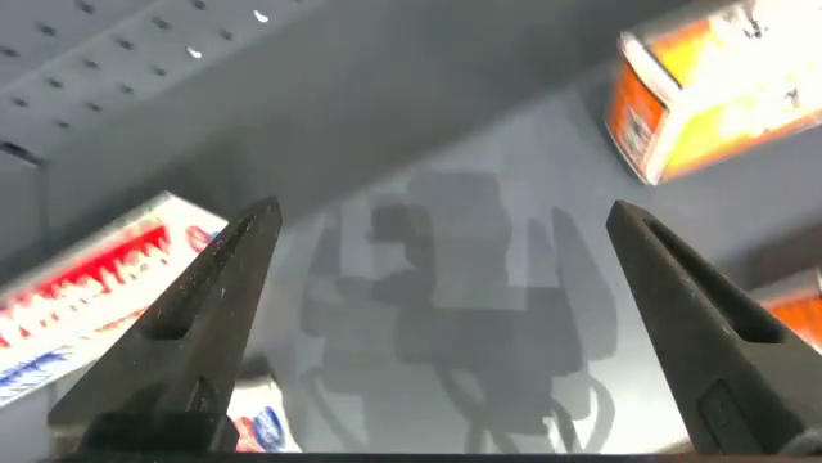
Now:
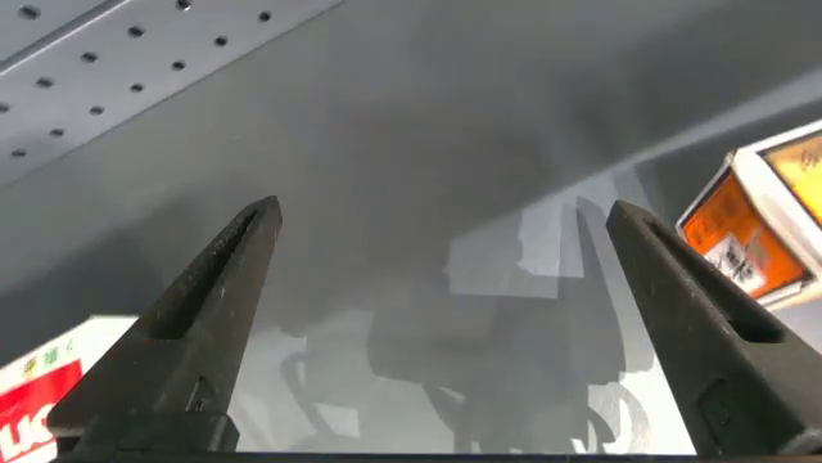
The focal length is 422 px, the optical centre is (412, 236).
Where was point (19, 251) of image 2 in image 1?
[92, 188]
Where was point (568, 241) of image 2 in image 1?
[542, 146]
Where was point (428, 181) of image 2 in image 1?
[433, 111]
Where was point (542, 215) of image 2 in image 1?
[522, 129]
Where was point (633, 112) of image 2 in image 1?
[591, 53]
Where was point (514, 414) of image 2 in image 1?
[503, 272]
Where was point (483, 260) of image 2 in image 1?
[477, 165]
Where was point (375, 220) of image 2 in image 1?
[392, 142]
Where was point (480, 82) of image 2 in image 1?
[474, 38]
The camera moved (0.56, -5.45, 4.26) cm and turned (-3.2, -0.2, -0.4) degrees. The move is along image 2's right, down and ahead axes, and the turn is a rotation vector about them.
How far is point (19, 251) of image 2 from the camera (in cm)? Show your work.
Same point in image 1: (92, 188)
Lens distortion: small
Without the rotation = (92, 188) rotated by (3.2, 0.2, 0.4) degrees = (92, 162)
Shift in y = 162 - 251 = -89 px
Pixels from centre = 162 - 236 = -74 px
Depth = (focal length * move down - pixels from centre * move ahead) / shift = (422 * (-5.45) - (-74) * 4.26) / (-89) = (-2299.9 - (-315.24)) / (-89) = -1984.66 / (-89) = 22.3 cm
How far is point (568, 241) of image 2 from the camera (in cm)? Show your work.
Same point in image 1: (542, 146)
Lens distortion: small
Without the rotation = (542, 146) rotated by (3.2, 0.2, 0.4) degrees = (546, 122)
Shift in y = 122 - 241 = -119 px
Pixels from centre = 122 - 236 = -114 px
Depth = (focal length * move down - pixels from centre * move ahead) / shift = (422 * (-5.45) - (-114) * 4.26) / (-119) = (-2299.9 - (-485.64)) / (-119) = -1814.26 / (-119) = 15.2 cm
